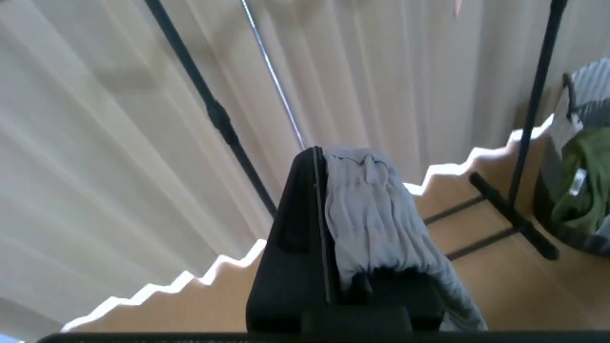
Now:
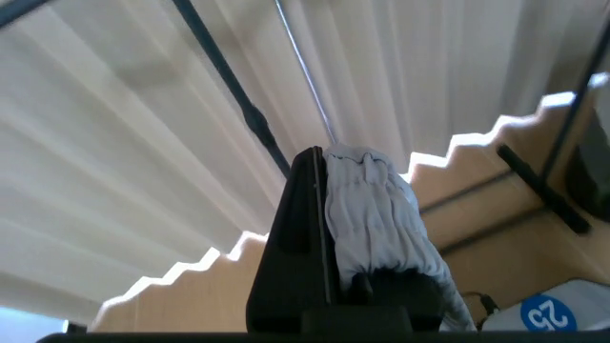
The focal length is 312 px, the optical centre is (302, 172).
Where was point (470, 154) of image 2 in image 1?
[445, 183]
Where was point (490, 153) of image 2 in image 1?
[463, 182]
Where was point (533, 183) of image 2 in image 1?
[501, 207]
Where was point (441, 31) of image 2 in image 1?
[405, 58]
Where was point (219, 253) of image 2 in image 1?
[192, 277]
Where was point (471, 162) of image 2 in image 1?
[446, 190]
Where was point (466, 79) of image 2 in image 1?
[433, 105]
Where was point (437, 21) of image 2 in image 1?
[400, 48]
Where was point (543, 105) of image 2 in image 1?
[512, 138]
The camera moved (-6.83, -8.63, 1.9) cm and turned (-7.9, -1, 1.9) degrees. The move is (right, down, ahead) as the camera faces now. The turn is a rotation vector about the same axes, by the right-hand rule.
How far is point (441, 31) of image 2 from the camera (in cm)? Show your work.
In image 1: (405, 58)
Lens distortion: small
With the camera's turn undone = (405, 58) rotated by (7.9, 1, -1.9) degrees = (413, 2)
Shift in y = 2 - 31 = -29 px
Pixels from centre = 2 - 172 = -170 px
Depth = (focal length * move down - pixels from centre * move ahead) / shift = (312 * (-8.63) - (-170) * 1.9) / (-29) = (-2692.56 - (-323)) / (-29) = -2369.56 / (-29) = 81.7 cm
